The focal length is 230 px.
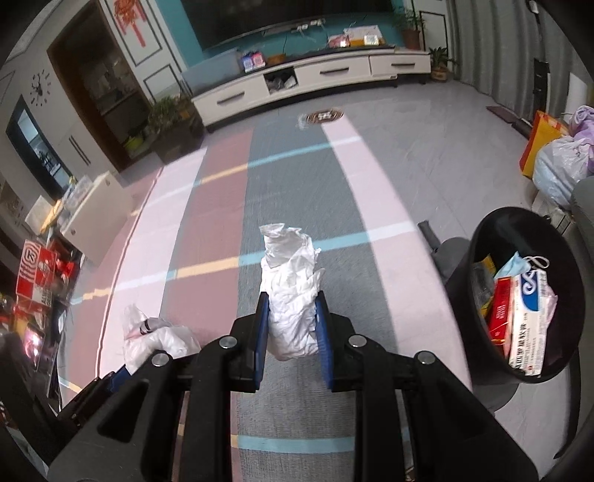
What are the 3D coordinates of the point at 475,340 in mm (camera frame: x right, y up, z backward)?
(171, -95, -149)

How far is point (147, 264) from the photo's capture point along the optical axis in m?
0.319

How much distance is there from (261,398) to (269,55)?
2.091 metres

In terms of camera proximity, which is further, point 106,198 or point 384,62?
point 384,62

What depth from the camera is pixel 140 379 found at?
50 millimetres

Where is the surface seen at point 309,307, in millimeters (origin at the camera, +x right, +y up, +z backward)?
(7, -33, -108)

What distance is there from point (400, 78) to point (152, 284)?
2218mm

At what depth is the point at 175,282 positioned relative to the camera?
280 millimetres

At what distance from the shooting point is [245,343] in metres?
0.079

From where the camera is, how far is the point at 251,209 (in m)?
0.322

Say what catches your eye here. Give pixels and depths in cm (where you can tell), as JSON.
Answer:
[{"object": "light-blue face mask", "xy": [514, 261]}, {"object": "crumpled white paper wad", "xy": [291, 297], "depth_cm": 10.9}, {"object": "striped carpet", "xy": [223, 208], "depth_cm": 34.2}, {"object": "yellow-and-red package", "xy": [540, 145]}, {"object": "white-and-blue box", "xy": [529, 315]}, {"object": "red carton", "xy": [499, 315]}]

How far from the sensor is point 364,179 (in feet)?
0.983

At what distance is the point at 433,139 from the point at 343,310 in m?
1.191

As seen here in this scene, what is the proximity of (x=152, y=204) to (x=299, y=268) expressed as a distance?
45.6 cm

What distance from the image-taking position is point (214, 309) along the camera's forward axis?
0.241 metres

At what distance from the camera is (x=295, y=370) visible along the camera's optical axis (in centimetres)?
18.2

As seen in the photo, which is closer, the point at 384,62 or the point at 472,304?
the point at 472,304

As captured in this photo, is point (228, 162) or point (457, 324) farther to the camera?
point (228, 162)
